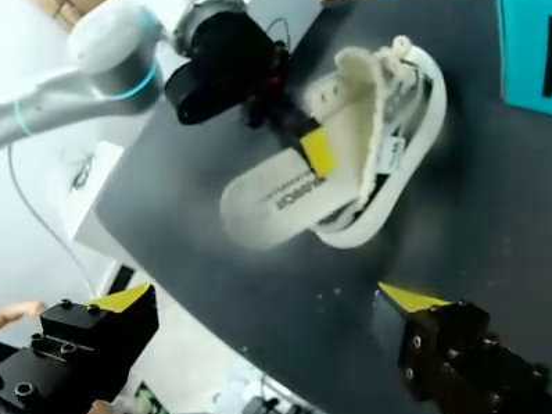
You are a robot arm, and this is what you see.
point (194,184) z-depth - 469 mm
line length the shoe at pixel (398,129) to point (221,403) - 1100 mm
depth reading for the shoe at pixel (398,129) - 250 mm
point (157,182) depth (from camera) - 537 mm
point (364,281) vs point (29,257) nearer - point (364,281)
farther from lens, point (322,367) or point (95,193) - point (95,193)
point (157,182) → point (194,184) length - 118 mm
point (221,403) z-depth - 917 mm
